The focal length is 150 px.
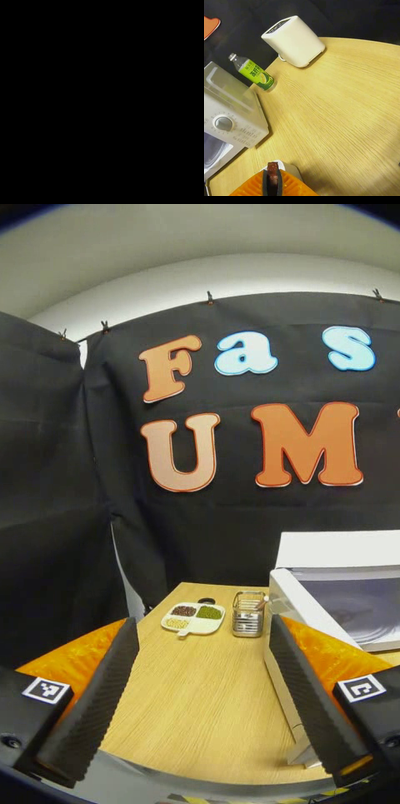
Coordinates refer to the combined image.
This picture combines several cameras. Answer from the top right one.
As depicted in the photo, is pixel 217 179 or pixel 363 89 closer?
pixel 363 89

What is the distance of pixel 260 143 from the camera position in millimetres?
370

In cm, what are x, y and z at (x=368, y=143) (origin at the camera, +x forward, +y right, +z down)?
(19.9, 10.9, 7.7)

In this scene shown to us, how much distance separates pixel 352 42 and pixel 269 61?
20.02 inches

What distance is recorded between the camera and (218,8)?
0.51 m

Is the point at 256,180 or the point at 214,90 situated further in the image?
the point at 214,90

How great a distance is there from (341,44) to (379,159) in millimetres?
388

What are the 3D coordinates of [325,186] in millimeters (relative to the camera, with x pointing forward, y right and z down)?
(187, 48, 158)

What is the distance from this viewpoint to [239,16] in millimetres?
579

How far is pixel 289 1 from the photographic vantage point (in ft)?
2.07

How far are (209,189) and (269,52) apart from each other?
0.81 meters

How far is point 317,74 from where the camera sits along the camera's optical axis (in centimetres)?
40.9

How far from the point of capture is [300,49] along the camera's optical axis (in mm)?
404

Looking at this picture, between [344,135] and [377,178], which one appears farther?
[344,135]

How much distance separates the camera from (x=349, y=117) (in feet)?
0.83

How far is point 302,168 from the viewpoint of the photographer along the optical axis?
0.24 meters

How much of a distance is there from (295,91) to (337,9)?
24.97 inches

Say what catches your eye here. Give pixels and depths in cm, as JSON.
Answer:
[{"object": "reddish-brown chunk", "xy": [272, 170], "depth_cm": 12.3}]
